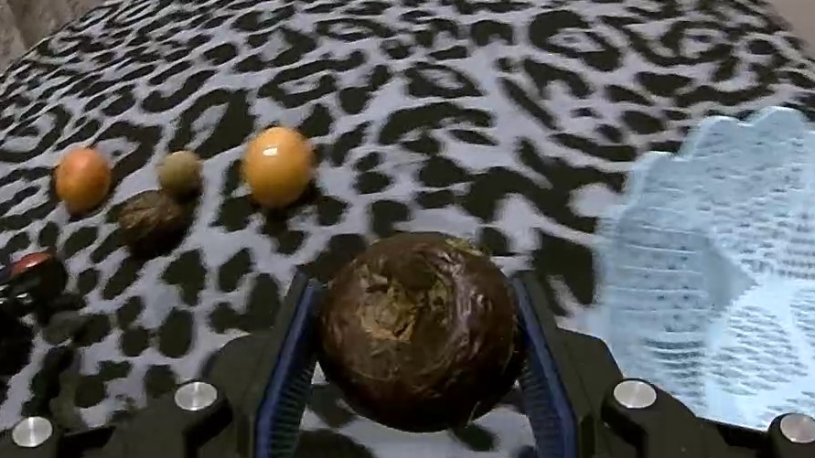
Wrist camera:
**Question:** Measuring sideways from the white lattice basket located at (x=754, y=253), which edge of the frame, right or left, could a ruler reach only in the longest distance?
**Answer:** left

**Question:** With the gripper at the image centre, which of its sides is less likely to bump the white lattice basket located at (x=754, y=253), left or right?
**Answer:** left

